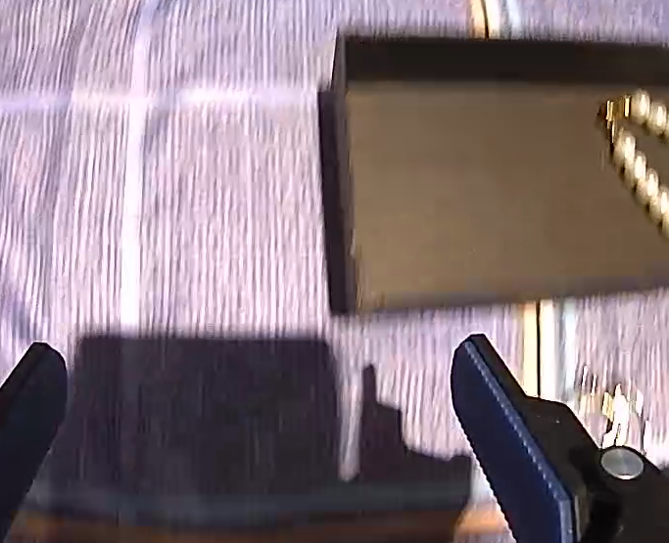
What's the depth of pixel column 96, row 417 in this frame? 7.6 inches
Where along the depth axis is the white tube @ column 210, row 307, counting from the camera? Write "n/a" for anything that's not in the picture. n/a
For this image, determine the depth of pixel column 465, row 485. 8.0 inches
